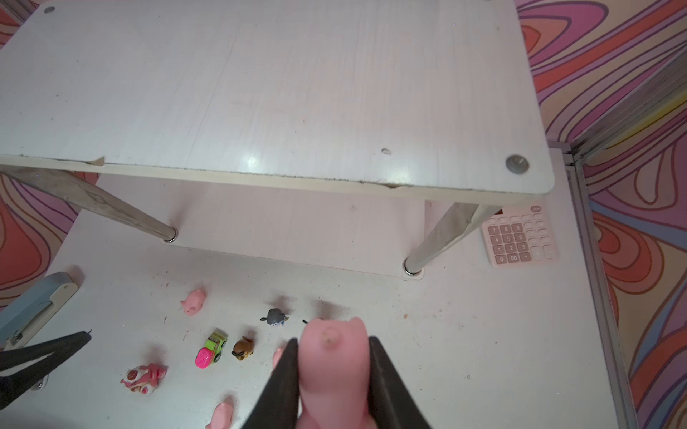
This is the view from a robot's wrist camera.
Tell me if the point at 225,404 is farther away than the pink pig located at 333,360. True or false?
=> true
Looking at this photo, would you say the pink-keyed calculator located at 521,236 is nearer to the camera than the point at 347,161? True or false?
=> false
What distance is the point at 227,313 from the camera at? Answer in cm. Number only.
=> 47.6
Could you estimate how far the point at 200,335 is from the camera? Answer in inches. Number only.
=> 18.3
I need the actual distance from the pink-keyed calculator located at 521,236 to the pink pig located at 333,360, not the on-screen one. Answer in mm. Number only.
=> 524
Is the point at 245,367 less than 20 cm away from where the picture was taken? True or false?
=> false
